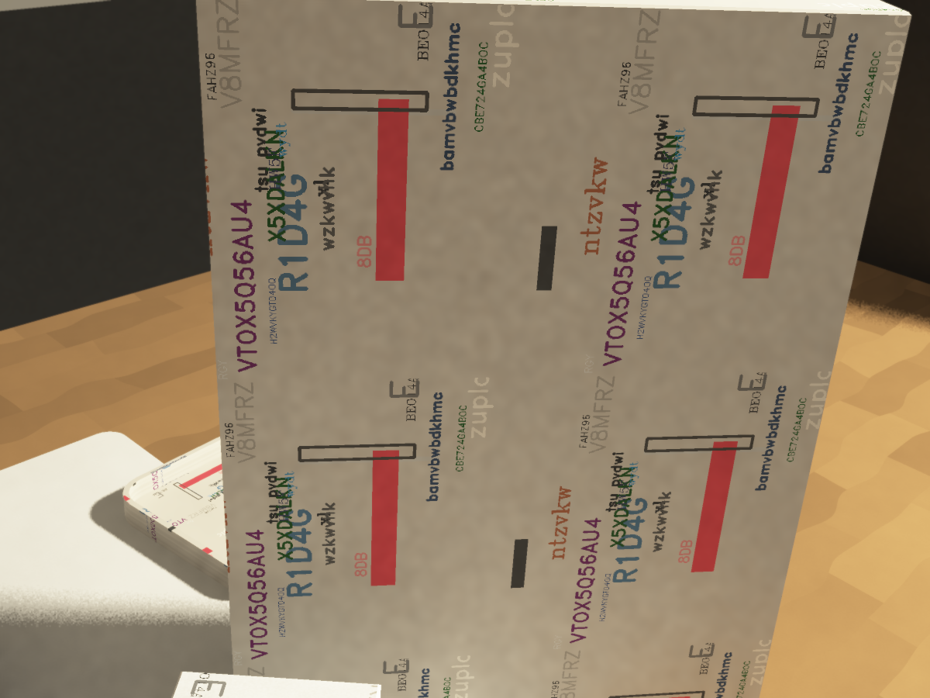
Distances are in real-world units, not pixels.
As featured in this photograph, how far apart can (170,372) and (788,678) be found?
394 mm

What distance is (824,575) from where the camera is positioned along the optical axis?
535mm

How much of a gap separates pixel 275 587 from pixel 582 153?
0.592ft

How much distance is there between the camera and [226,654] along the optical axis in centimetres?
46.5

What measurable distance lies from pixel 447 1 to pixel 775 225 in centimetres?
12.3

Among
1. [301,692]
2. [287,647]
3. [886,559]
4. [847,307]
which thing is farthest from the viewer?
[847,307]

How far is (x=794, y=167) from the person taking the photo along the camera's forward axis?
34.3 centimetres

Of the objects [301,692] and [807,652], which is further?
[807,652]

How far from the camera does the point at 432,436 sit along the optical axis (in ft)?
1.213

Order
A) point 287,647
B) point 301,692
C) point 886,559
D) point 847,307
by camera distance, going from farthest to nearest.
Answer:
point 847,307, point 886,559, point 287,647, point 301,692

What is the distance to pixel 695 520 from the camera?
15.73 inches

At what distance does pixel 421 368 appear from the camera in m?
0.358

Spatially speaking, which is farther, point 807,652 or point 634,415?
point 807,652

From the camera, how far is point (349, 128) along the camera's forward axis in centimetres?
32.0

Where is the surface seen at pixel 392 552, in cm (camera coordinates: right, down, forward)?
(-2.5, 7.0, 38.9)

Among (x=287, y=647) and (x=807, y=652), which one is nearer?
(x=287, y=647)

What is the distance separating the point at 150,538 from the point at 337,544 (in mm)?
181

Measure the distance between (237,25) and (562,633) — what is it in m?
0.242

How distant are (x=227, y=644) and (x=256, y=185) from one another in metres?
0.227

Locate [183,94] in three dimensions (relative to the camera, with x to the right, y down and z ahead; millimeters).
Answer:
(-927, -837, 3728)

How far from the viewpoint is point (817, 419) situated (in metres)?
0.386

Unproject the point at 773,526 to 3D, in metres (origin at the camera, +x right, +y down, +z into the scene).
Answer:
(0.110, 0.063, 0.405)

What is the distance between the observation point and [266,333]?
345 millimetres
